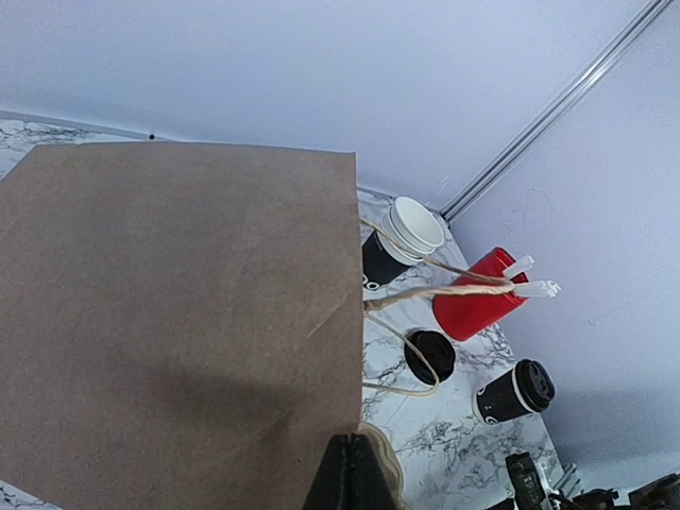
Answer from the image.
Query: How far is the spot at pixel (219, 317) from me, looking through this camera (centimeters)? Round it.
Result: 12 centimeters
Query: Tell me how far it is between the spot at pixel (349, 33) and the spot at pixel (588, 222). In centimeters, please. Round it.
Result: 62 centimeters
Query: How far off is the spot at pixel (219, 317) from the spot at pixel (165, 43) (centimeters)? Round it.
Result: 48 centimeters
